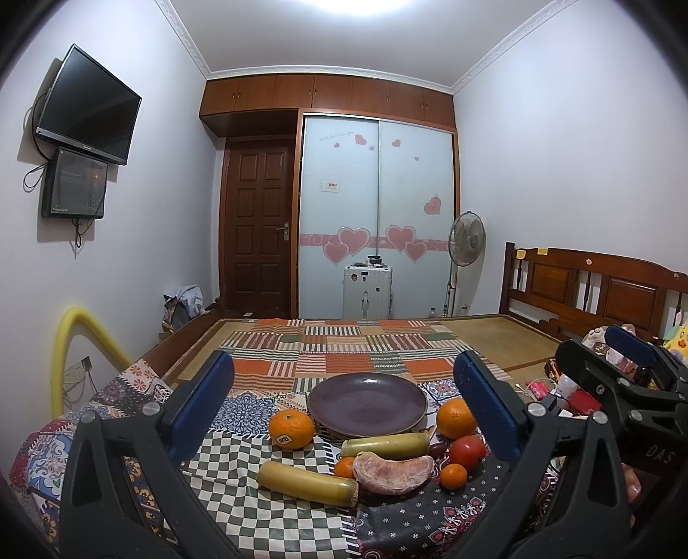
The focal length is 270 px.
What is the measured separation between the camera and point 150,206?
4.653ft

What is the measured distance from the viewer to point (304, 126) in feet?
6.895

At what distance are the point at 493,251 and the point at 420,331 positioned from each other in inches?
40.52

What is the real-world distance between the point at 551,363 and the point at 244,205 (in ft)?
9.714

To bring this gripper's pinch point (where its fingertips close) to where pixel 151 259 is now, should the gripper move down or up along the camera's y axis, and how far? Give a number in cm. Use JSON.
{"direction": "up", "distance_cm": 16.2}

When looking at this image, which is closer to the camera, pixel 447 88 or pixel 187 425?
pixel 187 425

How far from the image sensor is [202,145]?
2157 mm

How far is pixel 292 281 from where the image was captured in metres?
2.233

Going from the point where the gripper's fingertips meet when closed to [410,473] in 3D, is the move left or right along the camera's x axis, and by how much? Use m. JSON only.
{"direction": "right", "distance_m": 0.074}

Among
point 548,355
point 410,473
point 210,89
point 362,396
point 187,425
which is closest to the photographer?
point 187,425

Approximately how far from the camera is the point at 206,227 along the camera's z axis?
2.526 meters

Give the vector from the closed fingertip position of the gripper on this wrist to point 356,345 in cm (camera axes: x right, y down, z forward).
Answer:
(5.2, 27.0, 103.2)

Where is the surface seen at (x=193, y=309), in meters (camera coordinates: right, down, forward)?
(-1.129, 0.239, 1.726)

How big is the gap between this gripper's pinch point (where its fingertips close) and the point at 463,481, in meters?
0.253

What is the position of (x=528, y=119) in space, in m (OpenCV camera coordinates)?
(1.240, -1.066, 1.219)

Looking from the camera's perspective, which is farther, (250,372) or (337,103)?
(337,103)

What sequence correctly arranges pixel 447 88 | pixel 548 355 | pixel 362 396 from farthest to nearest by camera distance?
1. pixel 447 88
2. pixel 548 355
3. pixel 362 396

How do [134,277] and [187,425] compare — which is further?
[134,277]

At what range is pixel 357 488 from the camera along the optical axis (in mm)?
205

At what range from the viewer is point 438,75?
192.8 cm

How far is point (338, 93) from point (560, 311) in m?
2.479

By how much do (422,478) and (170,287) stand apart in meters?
2.164

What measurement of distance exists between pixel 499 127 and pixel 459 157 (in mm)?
693

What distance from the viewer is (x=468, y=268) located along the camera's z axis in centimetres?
216.9

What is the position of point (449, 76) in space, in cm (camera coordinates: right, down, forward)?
(103.7, -199.4, 190.6)

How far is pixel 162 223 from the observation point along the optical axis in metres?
1.620

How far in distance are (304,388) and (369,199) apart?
183.7 cm
